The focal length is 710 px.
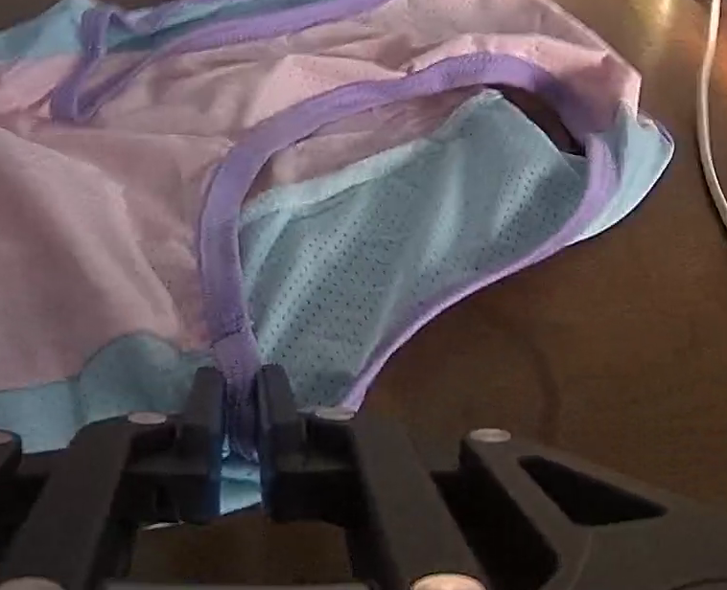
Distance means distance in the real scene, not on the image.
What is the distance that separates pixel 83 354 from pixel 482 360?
10.1 centimetres

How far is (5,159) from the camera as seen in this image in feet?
0.647

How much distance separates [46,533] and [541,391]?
14.3 cm

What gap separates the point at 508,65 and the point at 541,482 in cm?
19.6

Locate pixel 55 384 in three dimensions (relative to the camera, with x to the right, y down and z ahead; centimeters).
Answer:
(-7.1, 2.2, 15.6)

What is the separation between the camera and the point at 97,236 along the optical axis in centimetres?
17.9

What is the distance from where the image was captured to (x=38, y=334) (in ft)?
0.532

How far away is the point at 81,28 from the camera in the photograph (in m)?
0.275

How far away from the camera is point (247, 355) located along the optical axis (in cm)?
15.9

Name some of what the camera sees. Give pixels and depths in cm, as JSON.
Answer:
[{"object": "dark wooden table", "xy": [578, 332], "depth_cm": 19.8}]

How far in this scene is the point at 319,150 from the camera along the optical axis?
211 millimetres

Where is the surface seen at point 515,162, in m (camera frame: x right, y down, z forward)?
(0.045, -0.037, 0.203)

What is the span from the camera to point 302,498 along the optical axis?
9.8 centimetres

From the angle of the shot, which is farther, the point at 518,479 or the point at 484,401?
the point at 484,401

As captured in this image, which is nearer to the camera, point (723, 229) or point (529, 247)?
point (529, 247)

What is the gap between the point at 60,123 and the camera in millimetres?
225

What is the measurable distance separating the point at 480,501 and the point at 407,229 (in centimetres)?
11.3

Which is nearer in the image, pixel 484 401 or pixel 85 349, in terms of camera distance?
pixel 85 349
